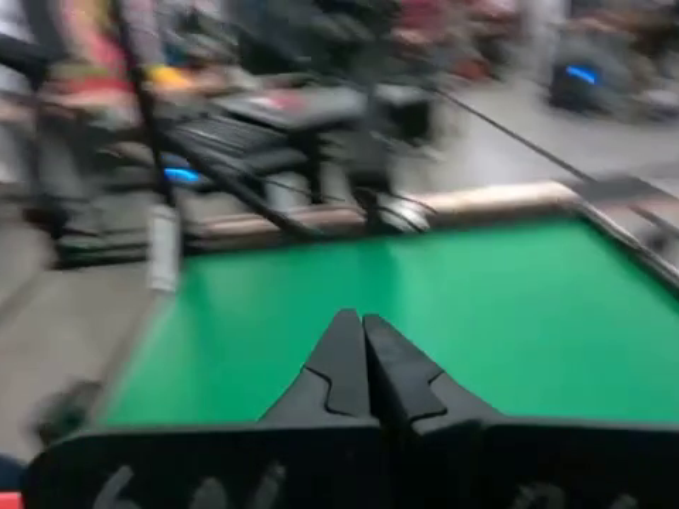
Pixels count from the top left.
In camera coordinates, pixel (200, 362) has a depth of 60 cm.
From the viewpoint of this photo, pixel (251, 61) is 44 cm away.
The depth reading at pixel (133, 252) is 93 cm.
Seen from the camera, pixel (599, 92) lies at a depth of 427 cm.
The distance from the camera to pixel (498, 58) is 489 cm.
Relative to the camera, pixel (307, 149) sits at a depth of 125 cm.
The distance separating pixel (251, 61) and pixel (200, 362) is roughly 38 cm.
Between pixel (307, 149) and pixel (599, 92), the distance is 407 cm.
